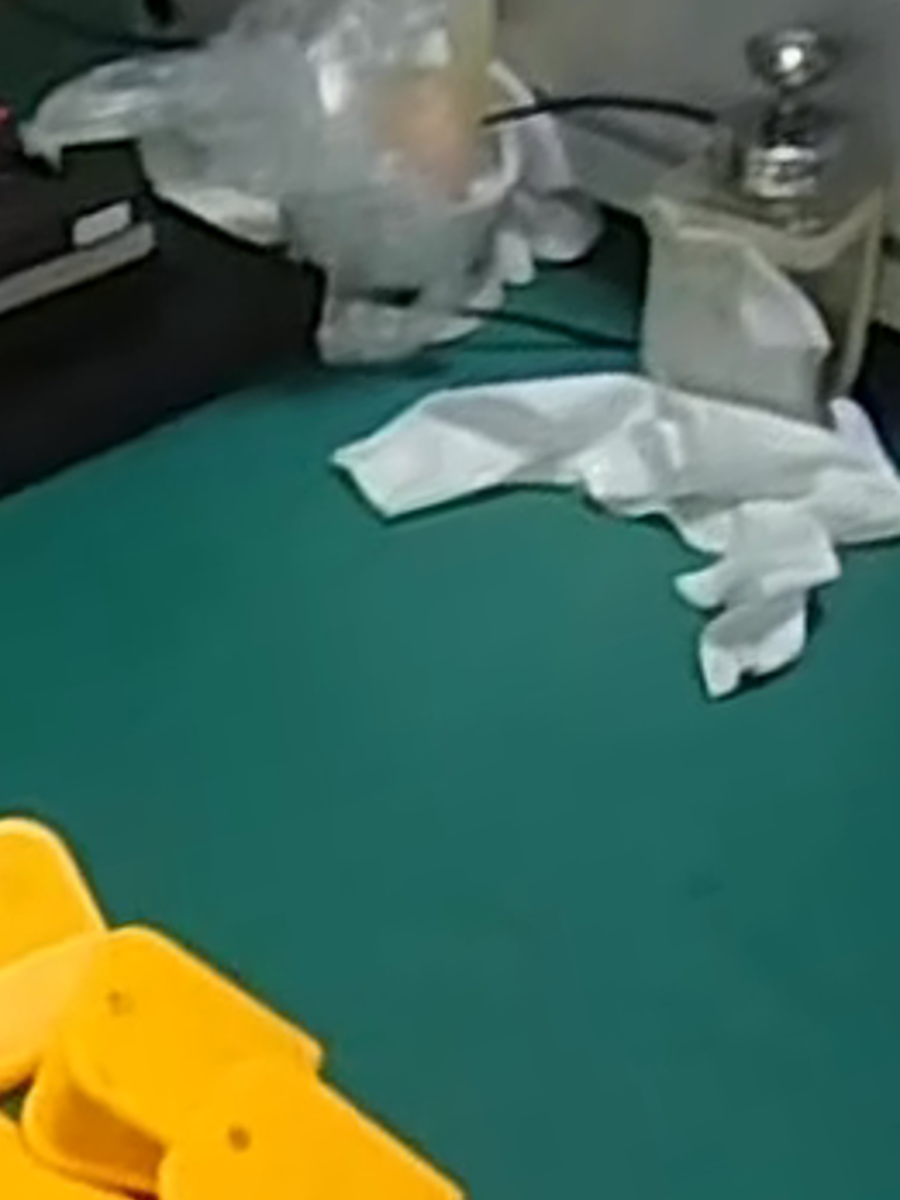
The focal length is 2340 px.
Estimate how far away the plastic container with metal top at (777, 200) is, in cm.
67.7
